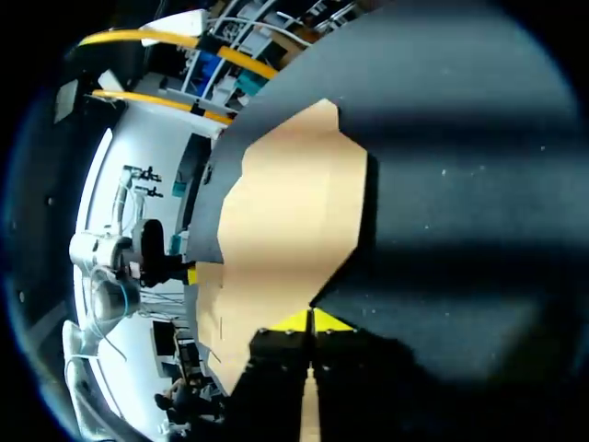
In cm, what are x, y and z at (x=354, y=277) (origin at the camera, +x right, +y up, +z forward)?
(2.8, -2.4, 11.0)

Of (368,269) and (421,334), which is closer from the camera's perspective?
(421,334)

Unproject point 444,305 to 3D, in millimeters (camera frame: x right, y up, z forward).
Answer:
(64, -32, 69)

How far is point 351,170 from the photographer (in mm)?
119

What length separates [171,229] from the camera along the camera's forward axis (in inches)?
94.70

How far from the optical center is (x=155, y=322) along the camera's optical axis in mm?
1304

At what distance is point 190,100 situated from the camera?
2.233 metres

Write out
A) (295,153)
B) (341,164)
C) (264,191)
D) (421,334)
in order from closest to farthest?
1. (421,334)
2. (341,164)
3. (295,153)
4. (264,191)

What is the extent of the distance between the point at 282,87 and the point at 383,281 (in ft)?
1.122

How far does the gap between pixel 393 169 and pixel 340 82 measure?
0.424ft

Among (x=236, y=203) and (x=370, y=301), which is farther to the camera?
(x=236, y=203)

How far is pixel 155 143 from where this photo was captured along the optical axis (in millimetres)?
2136

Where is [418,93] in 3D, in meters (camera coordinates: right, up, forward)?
(0.075, 0.098, 0.088)

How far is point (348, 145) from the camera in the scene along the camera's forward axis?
0.411ft

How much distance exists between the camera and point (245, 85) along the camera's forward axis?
68.92 inches

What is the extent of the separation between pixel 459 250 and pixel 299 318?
8.9 cm

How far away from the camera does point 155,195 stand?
1567 mm

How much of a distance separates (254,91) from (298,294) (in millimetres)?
2658

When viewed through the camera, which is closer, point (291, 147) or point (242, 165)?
point (291, 147)

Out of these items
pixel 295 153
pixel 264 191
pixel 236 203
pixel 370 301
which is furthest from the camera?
pixel 236 203

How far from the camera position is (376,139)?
11.1 centimetres

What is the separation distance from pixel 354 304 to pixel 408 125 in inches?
4.54

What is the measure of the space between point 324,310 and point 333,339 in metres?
0.045
